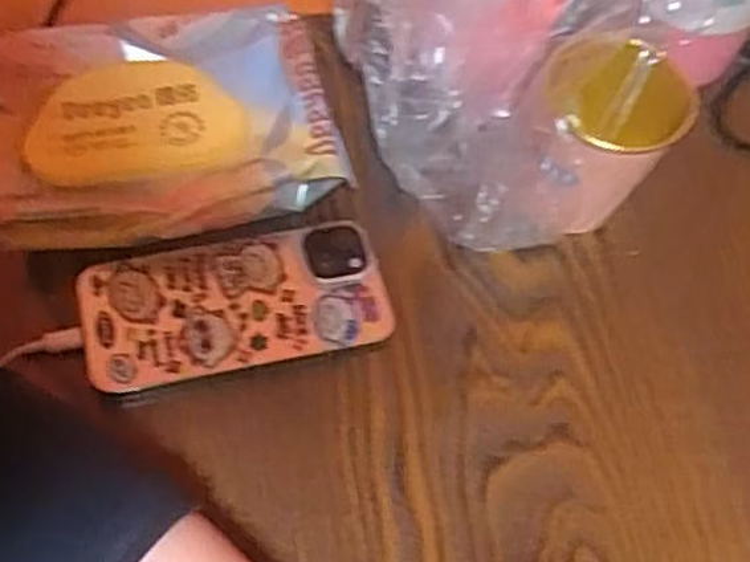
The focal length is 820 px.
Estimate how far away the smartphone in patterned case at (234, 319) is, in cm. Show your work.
Endpoints: (80, 337), (381, 274)
Real span: about 15.3 cm
Span in the image = sqrt((381 - 80)^2 + (337 - 274)^2) = 308 px
Depth = focal length * real span / span in the image = 820 * 15.3 / 308 = 40.7 cm
